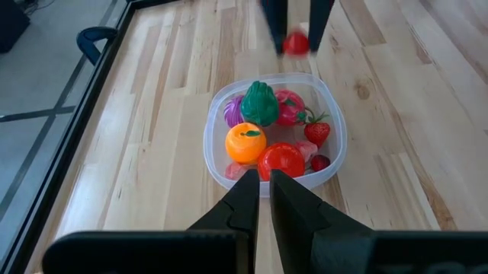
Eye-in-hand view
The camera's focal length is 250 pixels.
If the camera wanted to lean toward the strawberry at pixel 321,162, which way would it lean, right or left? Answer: right
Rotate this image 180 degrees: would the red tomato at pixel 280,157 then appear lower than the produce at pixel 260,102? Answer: no
